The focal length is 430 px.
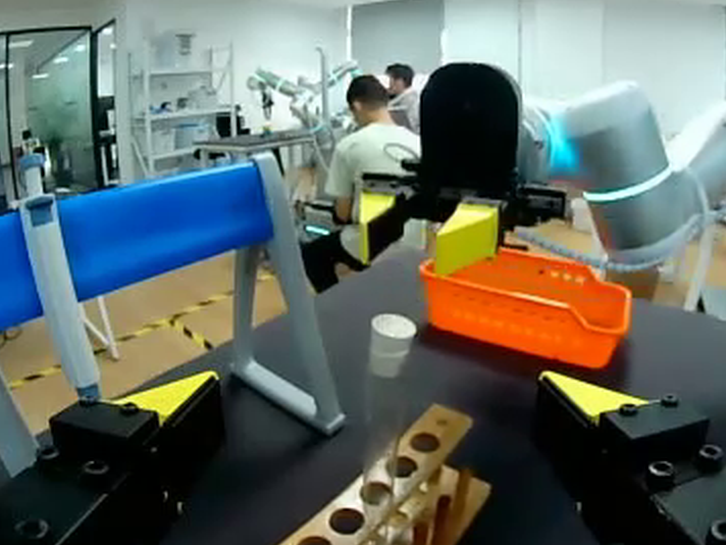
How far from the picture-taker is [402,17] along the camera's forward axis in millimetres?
5279

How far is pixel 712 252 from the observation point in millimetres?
2865

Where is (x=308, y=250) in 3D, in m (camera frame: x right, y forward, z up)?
(-0.264, 2.115, 0.108)

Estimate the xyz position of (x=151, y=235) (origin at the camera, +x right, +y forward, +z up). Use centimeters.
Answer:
(-15.5, 29.1, 2.3)

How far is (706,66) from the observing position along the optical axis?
3361 mm

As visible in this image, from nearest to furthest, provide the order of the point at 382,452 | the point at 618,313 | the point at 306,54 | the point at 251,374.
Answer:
1. the point at 382,452
2. the point at 251,374
3. the point at 618,313
4. the point at 306,54

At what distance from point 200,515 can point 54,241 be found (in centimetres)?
26.0

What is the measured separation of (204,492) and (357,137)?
1478mm

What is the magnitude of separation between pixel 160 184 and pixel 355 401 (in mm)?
315

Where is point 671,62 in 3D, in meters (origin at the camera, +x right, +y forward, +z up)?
(3.564, 3.593, 2.295)

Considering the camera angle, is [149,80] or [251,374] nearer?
[251,374]

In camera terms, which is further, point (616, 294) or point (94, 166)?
point (94, 166)

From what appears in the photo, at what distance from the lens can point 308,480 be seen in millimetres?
370

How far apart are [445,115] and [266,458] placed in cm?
34.9

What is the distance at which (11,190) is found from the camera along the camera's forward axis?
405.1 cm

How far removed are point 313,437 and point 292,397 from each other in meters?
0.055

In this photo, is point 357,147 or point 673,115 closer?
point 357,147

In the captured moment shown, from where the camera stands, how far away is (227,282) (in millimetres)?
2569

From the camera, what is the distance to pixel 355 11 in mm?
5620

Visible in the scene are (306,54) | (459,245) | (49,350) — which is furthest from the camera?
(306,54)

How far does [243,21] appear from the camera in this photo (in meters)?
4.673

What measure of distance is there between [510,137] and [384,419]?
18.7cm

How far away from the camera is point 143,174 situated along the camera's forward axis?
14.136 feet
